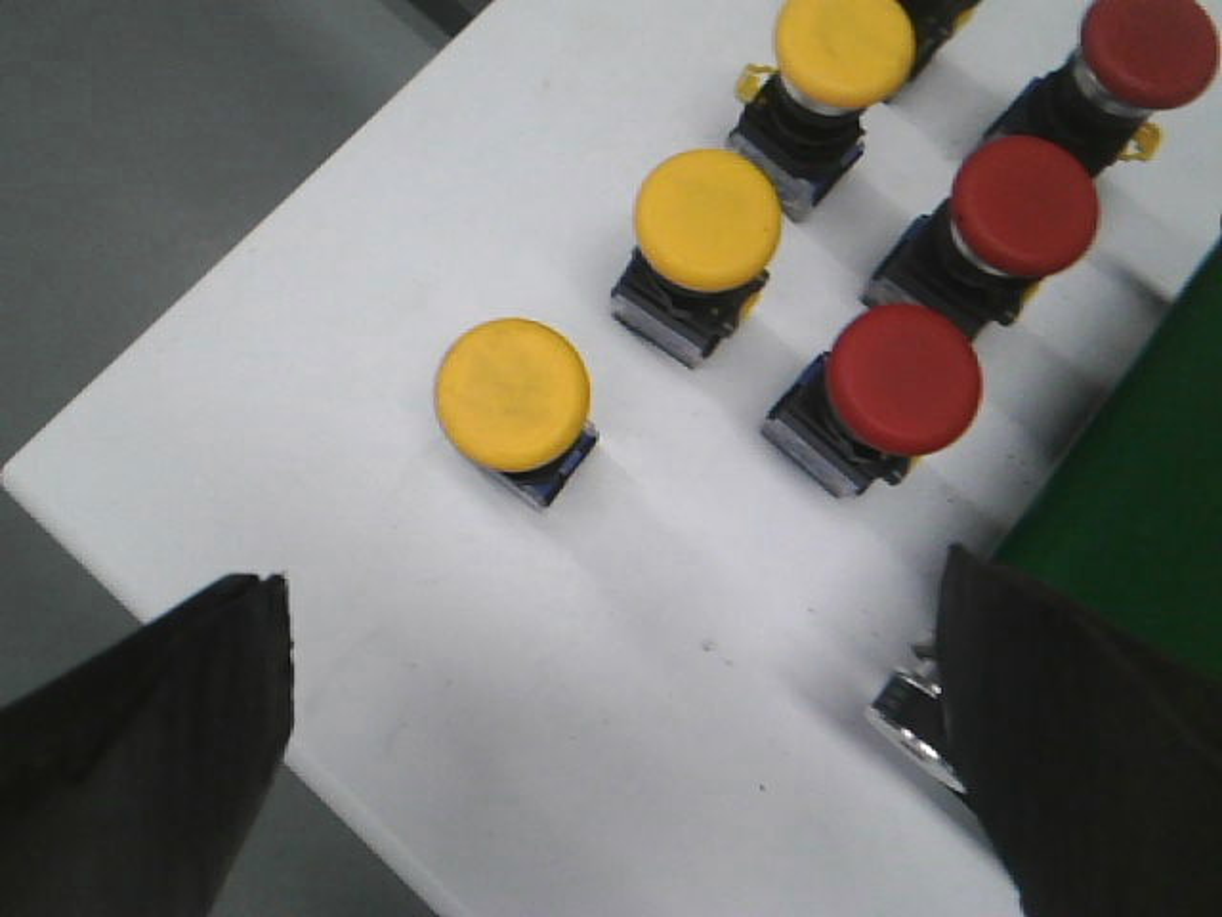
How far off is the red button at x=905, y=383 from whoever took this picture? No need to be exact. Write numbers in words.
Twenty-three centimetres.
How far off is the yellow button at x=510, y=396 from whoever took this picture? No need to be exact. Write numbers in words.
Twenty-three centimetres.
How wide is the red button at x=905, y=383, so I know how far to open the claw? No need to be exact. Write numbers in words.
Four centimetres.
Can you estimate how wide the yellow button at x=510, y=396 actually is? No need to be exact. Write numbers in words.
Four centimetres.
